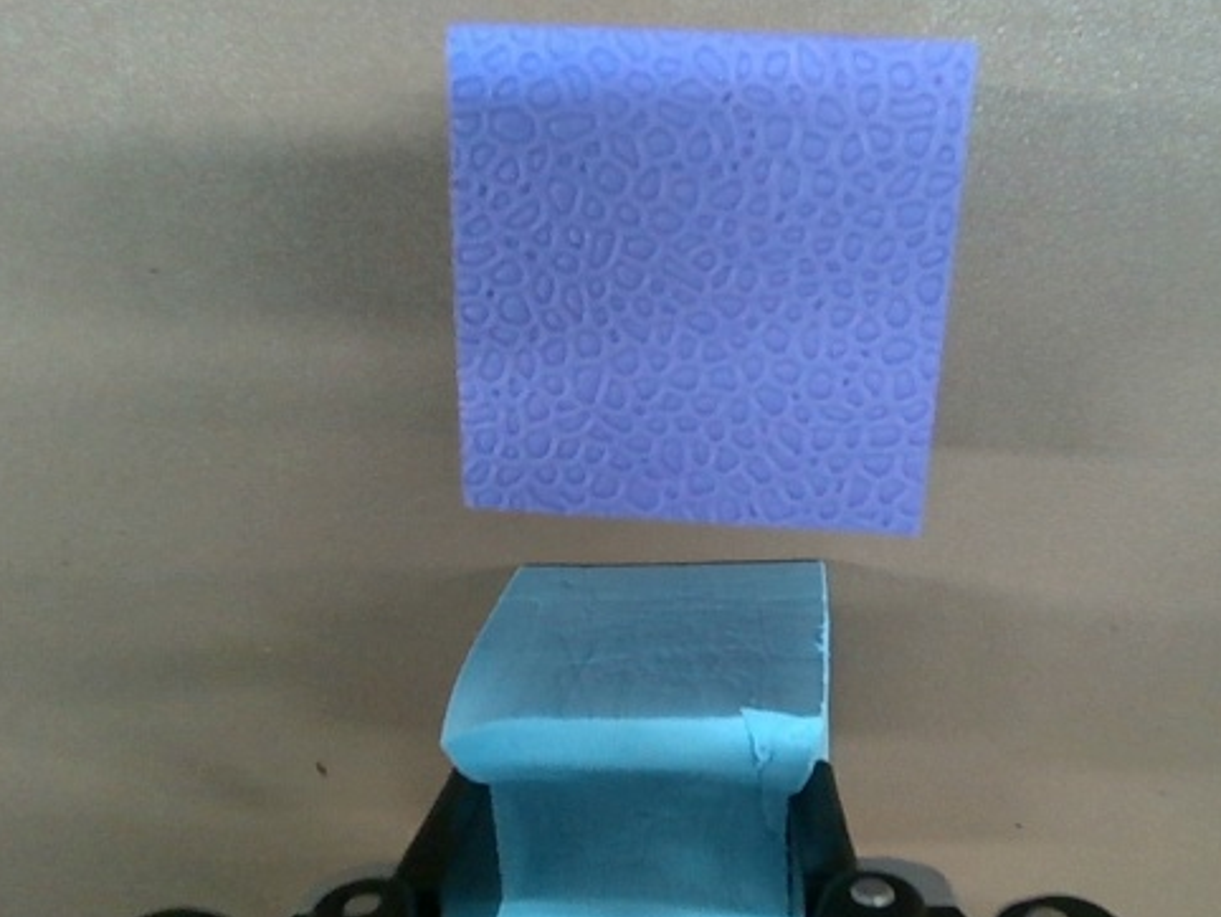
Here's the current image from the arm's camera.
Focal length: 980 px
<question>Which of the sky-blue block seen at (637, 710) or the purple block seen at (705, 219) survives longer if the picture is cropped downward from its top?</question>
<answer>the sky-blue block</answer>
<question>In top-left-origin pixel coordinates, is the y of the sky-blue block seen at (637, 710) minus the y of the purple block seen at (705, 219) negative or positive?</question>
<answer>positive</answer>
